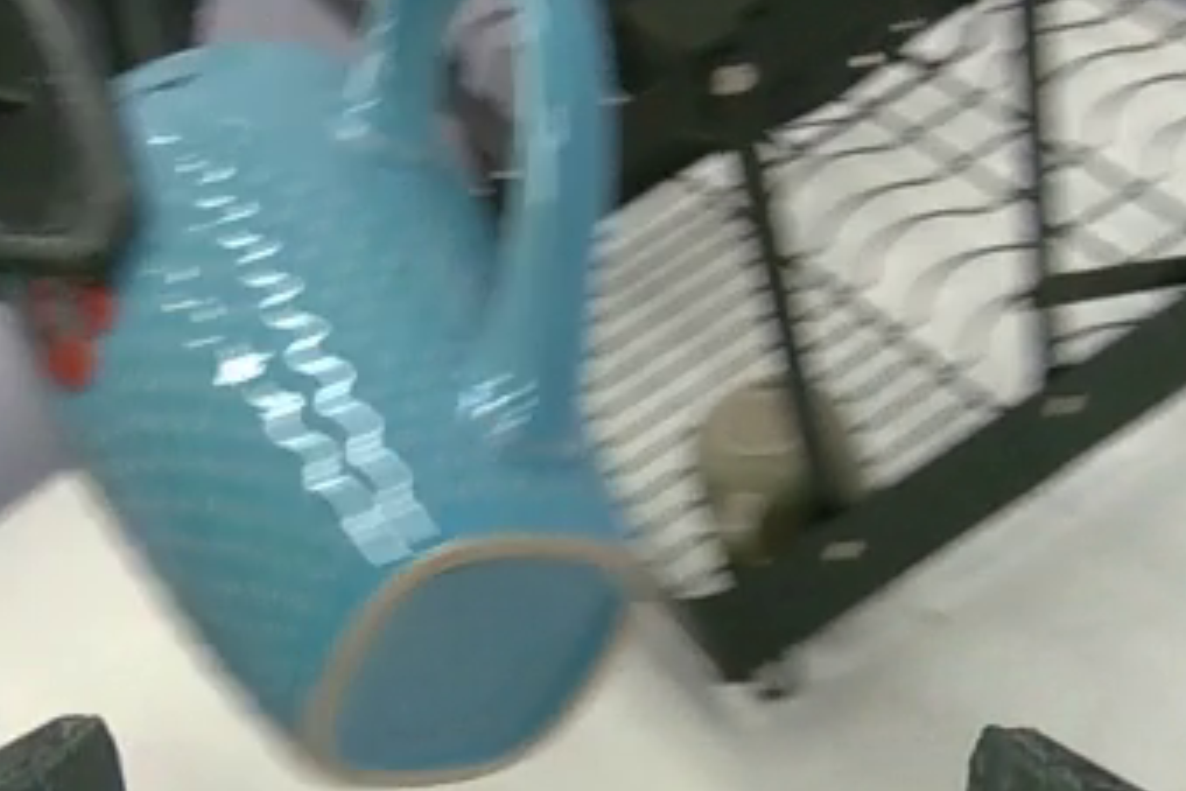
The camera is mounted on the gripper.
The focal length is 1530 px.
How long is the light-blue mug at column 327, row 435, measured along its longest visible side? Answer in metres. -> 0.11
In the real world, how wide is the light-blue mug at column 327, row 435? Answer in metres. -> 0.07
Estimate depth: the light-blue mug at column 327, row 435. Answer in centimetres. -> 20
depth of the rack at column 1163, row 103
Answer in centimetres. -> 71
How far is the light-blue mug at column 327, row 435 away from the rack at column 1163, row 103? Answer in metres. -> 0.64
